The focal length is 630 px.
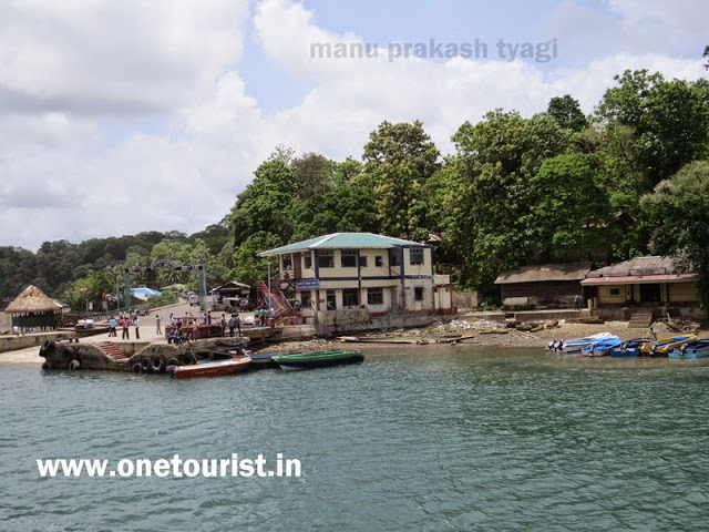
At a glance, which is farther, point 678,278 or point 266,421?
point 678,278

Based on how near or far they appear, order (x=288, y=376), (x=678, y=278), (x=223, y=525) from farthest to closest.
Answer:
(x=678, y=278) > (x=288, y=376) > (x=223, y=525)

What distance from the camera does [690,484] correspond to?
16.5 m

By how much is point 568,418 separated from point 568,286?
3249cm

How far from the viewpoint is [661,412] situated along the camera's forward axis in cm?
2347

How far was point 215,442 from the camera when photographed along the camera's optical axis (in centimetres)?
2202

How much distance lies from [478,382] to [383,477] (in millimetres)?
13807

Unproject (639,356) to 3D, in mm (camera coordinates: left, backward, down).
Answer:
(-16621, -36531, 5261)

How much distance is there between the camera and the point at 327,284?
5109cm

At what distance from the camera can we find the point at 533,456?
19203mm

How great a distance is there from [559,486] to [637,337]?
28.5 m

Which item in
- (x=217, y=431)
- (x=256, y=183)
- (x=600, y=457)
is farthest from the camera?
(x=256, y=183)

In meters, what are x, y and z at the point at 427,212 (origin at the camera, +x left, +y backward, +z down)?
(-7.41, -64.06, -5.49)

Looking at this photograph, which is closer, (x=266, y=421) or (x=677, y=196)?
(x=266, y=421)

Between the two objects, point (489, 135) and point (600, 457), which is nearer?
point (600, 457)

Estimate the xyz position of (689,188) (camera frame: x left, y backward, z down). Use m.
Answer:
(-21.53, -40.28, -4.95)

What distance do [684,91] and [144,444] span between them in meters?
47.3

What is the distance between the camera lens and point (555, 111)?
261 ft

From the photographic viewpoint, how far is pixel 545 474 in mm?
17578

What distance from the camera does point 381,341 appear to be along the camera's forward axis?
46.9 m

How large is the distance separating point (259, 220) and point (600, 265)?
37.5 metres

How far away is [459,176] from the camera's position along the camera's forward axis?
61219mm

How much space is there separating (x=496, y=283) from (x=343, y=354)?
21686mm
